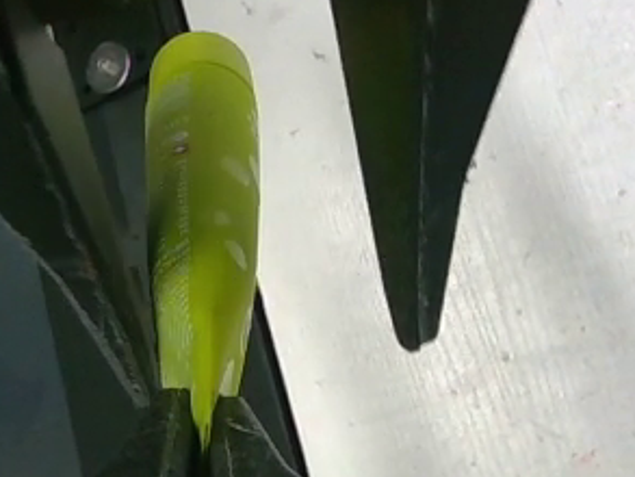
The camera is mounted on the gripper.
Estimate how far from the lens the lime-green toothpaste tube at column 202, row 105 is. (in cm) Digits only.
18.9
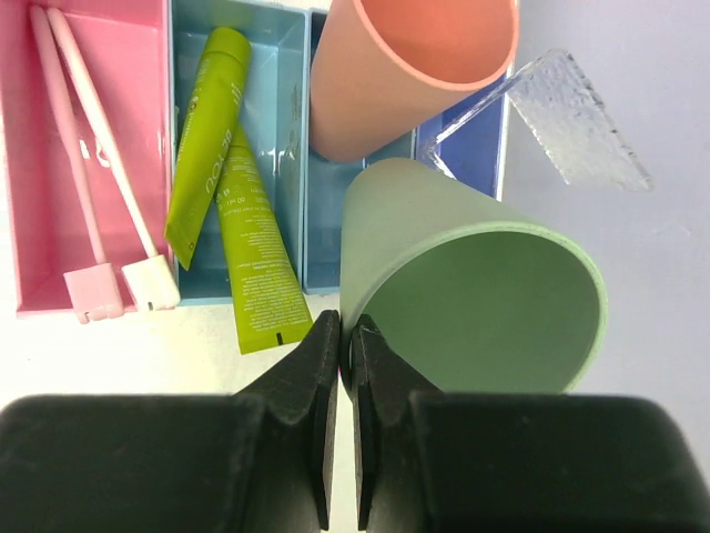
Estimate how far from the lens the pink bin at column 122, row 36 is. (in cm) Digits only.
26.5
